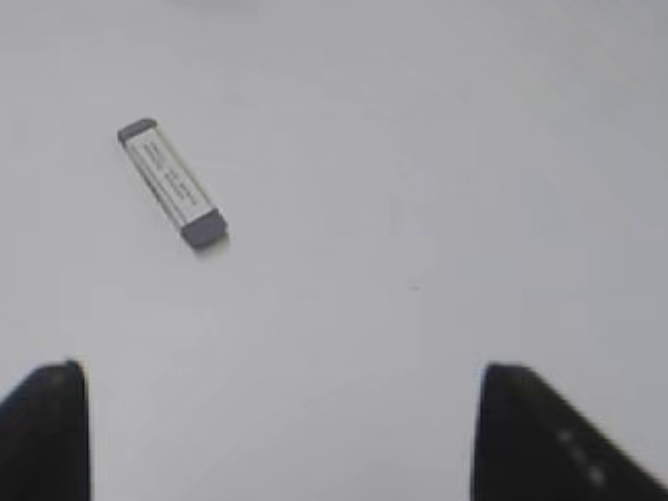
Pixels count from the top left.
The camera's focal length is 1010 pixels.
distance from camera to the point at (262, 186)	16 inches
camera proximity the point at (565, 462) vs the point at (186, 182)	The point at (565, 462)
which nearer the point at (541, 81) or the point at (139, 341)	The point at (139, 341)
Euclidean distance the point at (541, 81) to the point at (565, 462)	14 inches
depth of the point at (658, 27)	18 inches
